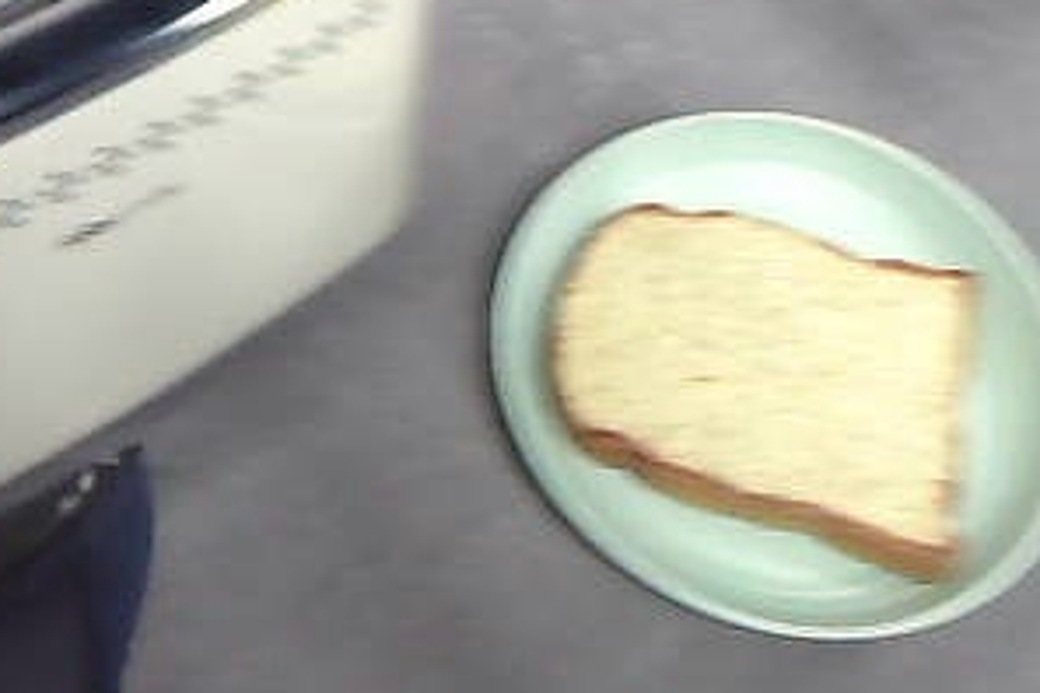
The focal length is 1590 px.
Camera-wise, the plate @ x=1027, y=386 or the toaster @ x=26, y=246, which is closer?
The nearer one is the toaster.
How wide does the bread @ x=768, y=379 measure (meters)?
Something like 0.14 m.
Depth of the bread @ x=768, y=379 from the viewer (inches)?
It's 21 in away.
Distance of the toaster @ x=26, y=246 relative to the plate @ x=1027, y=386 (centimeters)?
It's about 35 cm.
